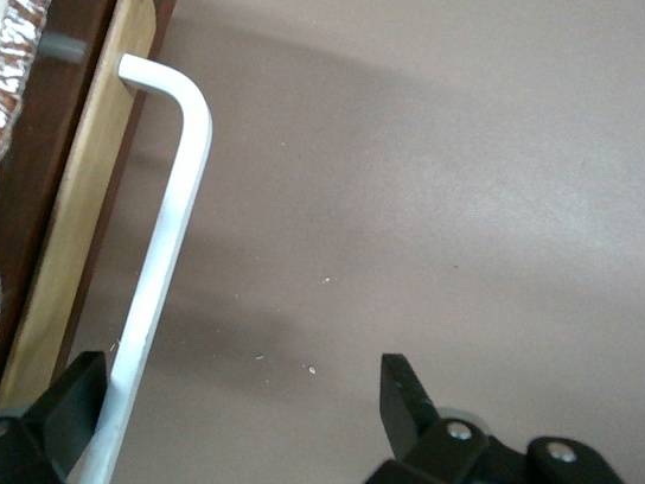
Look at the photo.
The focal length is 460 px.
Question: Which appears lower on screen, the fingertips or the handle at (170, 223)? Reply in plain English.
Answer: In the image, the fingertips appear lower than the handle at (170, 223).

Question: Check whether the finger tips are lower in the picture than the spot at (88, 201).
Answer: Yes.

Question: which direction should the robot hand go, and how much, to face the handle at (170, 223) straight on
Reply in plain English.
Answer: Slide 0.8 in to the left and 2.3 in up.

